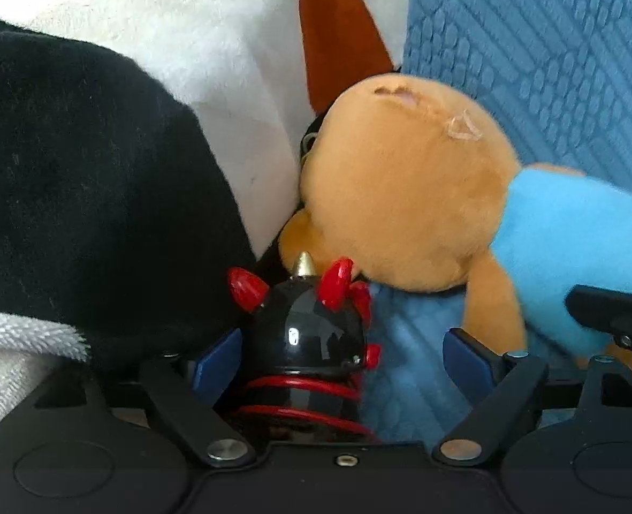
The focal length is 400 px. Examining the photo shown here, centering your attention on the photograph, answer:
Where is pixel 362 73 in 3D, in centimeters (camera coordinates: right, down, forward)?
(3.0, -12.9, 25.9)

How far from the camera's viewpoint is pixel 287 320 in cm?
14.3

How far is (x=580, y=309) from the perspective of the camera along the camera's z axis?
0.136 metres

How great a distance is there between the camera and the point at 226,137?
148 millimetres

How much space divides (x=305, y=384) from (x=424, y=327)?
9.0 cm

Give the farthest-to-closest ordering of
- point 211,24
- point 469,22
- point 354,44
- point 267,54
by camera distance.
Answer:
point 354,44 > point 469,22 > point 267,54 > point 211,24

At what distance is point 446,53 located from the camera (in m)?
0.214

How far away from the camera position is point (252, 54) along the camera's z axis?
0.153 meters

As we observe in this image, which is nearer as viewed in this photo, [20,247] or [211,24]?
[20,247]

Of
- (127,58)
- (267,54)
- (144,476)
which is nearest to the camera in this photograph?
(144,476)

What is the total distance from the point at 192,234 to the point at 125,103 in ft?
0.167

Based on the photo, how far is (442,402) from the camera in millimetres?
173

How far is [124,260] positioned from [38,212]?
0.101ft

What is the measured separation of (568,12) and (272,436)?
0.844 ft

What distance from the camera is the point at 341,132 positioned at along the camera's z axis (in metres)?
0.172

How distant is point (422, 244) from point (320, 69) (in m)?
0.129

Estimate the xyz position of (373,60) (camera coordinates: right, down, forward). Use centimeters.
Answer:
(3.9, -14.1, 26.1)

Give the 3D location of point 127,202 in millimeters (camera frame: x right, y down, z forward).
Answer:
(-58, -16, 111)

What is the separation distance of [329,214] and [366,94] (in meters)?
0.056

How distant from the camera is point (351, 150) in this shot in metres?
0.168

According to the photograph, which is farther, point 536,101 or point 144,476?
point 536,101

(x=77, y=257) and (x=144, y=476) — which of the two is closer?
(x=144, y=476)

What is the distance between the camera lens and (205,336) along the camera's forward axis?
0.456 ft
